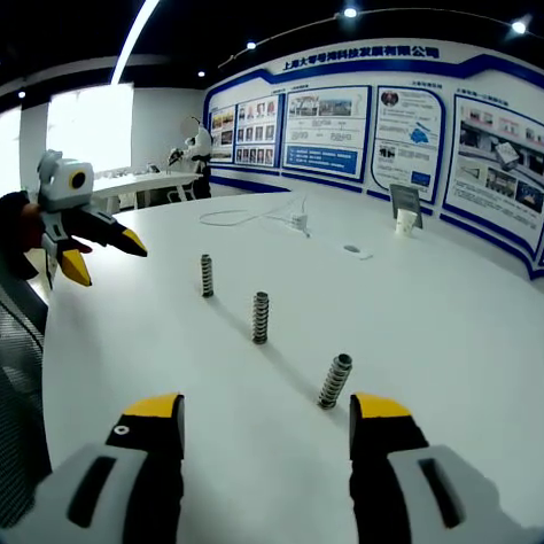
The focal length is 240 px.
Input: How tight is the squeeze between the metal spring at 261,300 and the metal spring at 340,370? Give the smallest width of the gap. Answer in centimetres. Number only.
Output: 8.7
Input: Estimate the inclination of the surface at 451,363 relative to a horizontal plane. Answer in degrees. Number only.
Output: 0
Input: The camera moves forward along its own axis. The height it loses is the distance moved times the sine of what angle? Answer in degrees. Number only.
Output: 27
